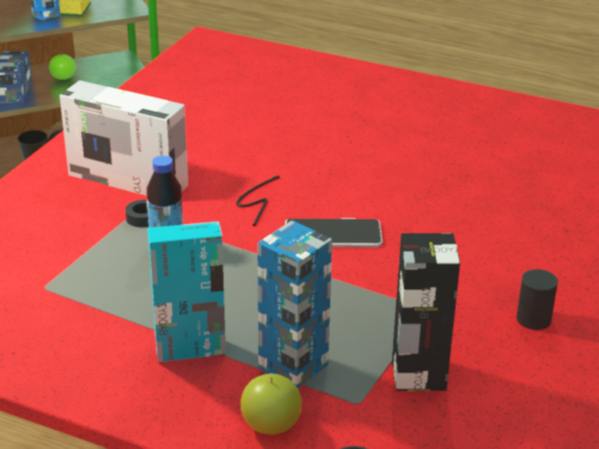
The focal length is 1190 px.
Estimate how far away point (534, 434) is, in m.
1.52
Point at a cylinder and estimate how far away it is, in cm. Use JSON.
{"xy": [536, 299], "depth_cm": 167.2}
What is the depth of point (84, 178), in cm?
202.7
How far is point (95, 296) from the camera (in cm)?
175.4
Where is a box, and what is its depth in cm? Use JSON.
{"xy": [187, 290], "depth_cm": 157.2}
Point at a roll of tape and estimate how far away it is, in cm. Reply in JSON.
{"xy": [135, 214], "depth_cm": 190.3}
